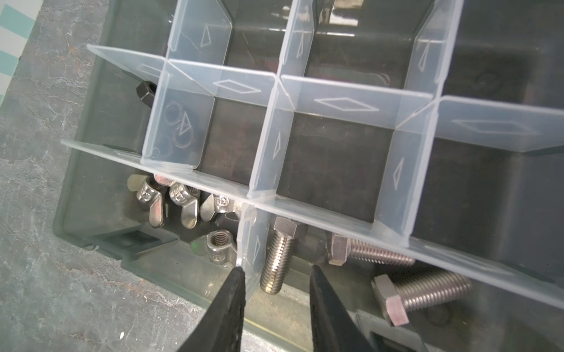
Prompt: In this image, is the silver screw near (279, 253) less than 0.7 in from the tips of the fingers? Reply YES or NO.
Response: NO.

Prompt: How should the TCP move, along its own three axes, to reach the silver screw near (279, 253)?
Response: 0.1 in to the right / 0.8 in down / 1.3 in forward.

